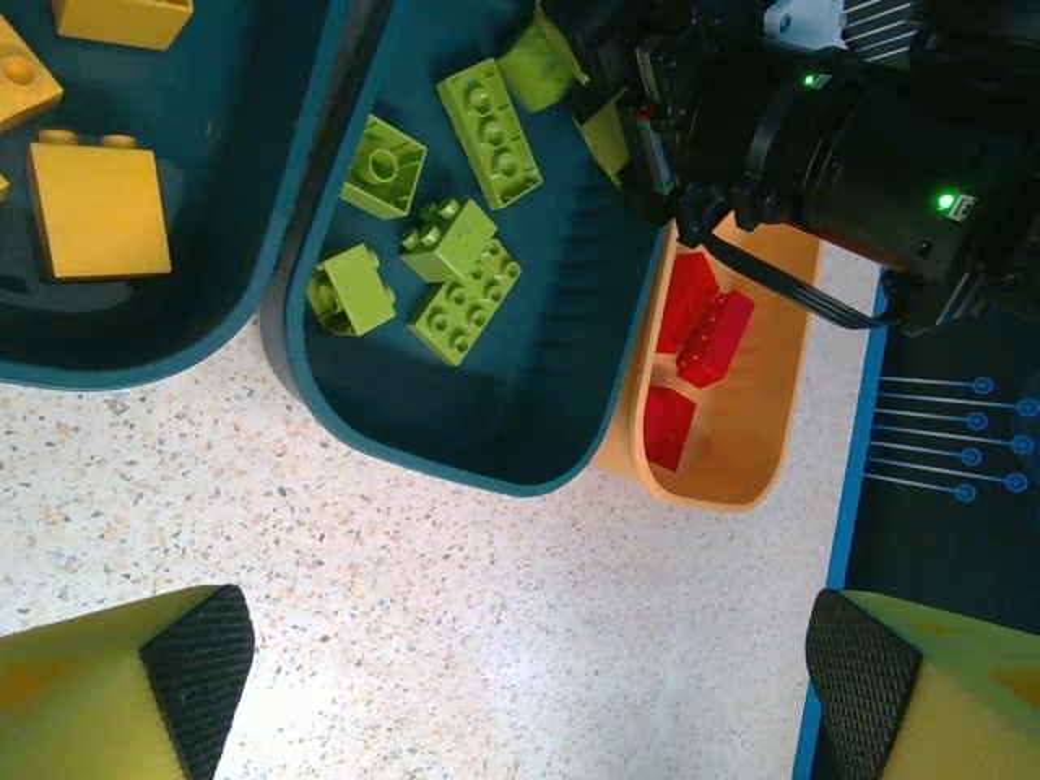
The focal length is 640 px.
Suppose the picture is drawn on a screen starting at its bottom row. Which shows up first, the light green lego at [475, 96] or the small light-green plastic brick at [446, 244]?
the small light-green plastic brick

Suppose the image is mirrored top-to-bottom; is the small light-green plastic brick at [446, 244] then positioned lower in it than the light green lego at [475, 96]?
no

